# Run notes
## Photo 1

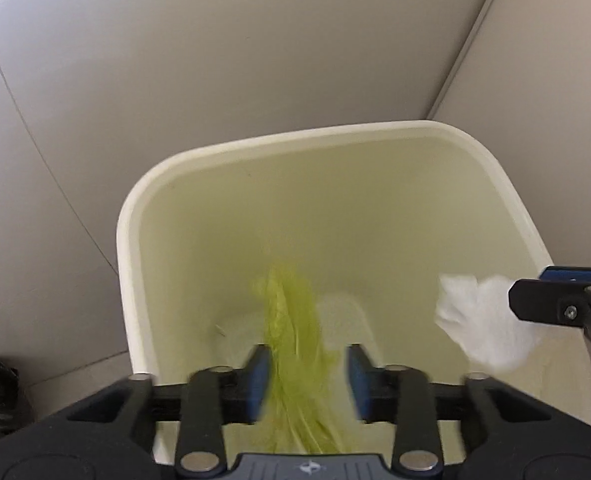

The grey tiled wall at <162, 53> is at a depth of 200 millimetres.
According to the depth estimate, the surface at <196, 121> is 259 millimetres from the camera.
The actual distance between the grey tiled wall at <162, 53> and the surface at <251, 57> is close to 63 millimetres.
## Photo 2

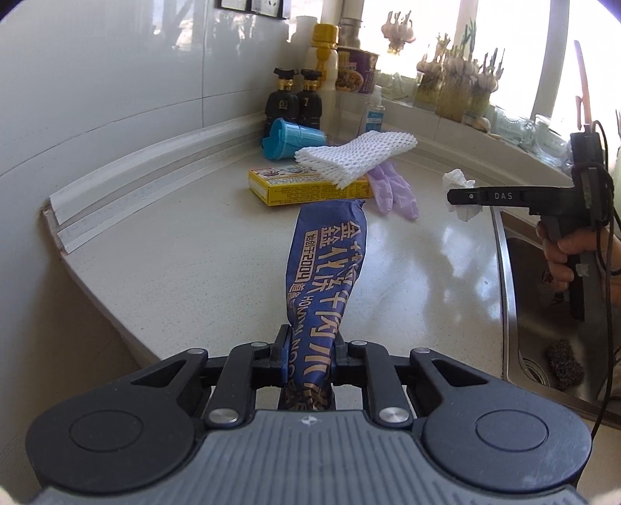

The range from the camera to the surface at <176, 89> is 289 millimetres.
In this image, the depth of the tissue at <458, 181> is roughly 279 millimetres.
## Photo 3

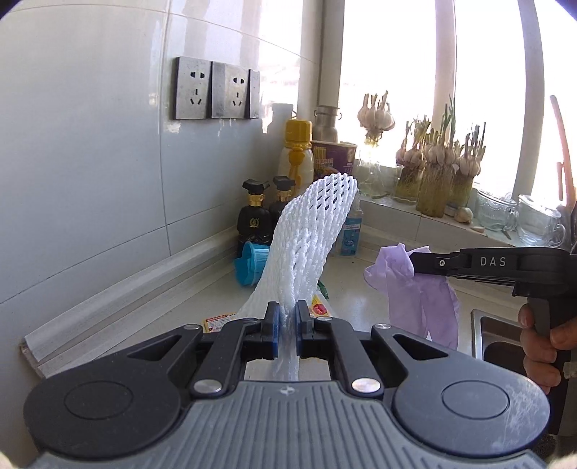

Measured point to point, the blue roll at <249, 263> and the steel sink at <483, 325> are 395 millimetres apart.
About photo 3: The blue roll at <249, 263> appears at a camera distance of 368 millimetres.
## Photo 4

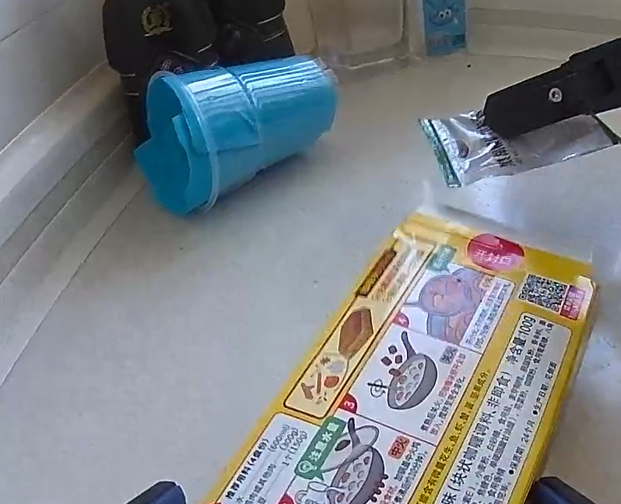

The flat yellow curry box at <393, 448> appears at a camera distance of 136 millimetres.
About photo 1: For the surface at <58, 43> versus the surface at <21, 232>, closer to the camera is the surface at <58, 43>.
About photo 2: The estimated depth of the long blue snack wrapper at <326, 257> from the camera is 133 millimetres.
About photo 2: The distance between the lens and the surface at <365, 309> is 214 millimetres.
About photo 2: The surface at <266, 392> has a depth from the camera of 151 millimetres.
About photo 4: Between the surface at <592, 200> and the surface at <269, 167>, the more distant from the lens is the surface at <269, 167>.
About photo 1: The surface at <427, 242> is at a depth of 235 millimetres.
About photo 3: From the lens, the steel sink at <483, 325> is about 339 millimetres away.
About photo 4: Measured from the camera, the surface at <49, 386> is 202 millimetres away.
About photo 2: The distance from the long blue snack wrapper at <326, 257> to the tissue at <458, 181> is 228 millimetres.
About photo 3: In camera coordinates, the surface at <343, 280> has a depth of 443 millimetres.
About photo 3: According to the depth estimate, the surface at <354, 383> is 58 millimetres from the camera.
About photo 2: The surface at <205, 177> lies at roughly 365 millimetres from the camera.
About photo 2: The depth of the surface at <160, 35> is 222 millimetres.
